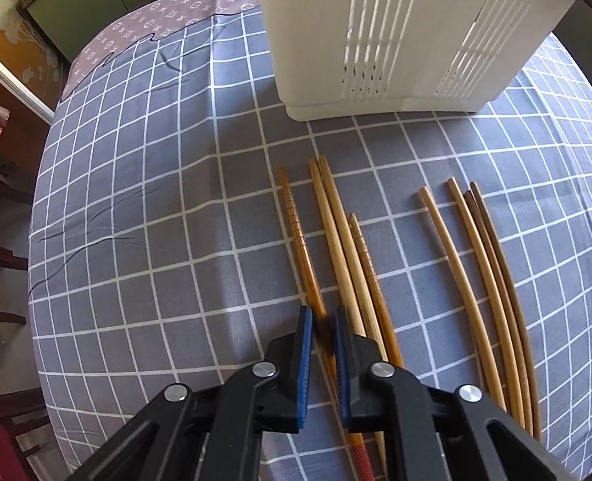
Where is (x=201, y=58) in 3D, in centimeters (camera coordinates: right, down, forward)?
(-7.4, -13.6, 17.2)

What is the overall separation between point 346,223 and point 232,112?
9.7 cm

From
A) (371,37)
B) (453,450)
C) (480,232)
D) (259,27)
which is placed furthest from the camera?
(259,27)

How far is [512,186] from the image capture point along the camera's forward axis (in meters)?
0.134

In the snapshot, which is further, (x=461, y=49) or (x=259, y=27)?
(x=259, y=27)

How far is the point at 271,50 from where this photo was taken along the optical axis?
0.328ft

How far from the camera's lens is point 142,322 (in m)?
0.135

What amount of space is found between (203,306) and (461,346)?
133 millimetres

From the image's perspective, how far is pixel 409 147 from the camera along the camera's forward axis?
0.144 m

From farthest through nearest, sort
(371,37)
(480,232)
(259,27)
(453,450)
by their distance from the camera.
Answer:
(259,27) → (480,232) → (371,37) → (453,450)

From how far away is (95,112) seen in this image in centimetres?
17.5

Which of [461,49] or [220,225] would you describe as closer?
[461,49]

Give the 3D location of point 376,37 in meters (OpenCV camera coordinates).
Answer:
(0.030, -0.082, 0.089)

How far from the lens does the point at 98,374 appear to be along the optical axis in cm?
13.1

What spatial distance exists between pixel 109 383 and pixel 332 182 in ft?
0.583

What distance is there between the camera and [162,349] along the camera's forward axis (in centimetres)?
13.1

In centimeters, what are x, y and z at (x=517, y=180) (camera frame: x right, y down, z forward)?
(13.8, -3.9, 13.4)

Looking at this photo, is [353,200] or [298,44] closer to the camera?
[298,44]

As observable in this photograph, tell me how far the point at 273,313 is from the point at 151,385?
0.277 feet

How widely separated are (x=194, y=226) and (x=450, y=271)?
136 millimetres

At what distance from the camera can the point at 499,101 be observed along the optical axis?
148mm

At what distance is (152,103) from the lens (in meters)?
0.167

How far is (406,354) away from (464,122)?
14.4 cm
